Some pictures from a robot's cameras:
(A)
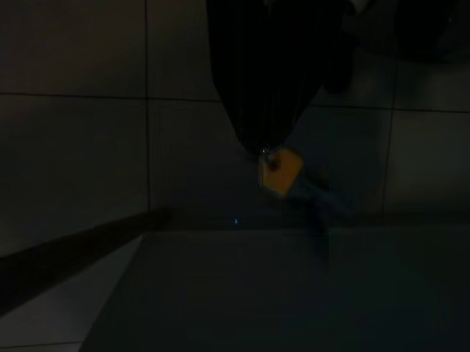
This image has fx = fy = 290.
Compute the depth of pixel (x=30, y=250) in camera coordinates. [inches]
Approximately 11.4 inches.

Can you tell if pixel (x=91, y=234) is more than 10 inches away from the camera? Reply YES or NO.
YES

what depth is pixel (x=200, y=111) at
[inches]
25.7 inches or so.

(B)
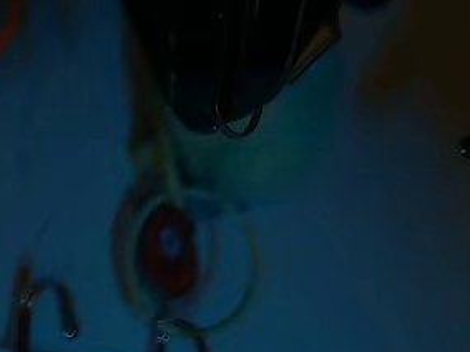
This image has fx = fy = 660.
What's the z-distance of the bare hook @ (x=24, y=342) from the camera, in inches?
Roughly 6.4 inches from the viewpoint.

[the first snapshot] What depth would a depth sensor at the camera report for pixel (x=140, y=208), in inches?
Looks like 27.4 inches.

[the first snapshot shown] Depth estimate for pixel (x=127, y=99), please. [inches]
It's roughly 25.7 inches from the lens.

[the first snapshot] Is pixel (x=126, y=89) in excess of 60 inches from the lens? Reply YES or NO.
NO

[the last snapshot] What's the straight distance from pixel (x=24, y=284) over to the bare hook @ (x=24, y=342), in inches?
Around 0.6 inches.

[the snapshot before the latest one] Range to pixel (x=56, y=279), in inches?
Looks like 11.7 inches.

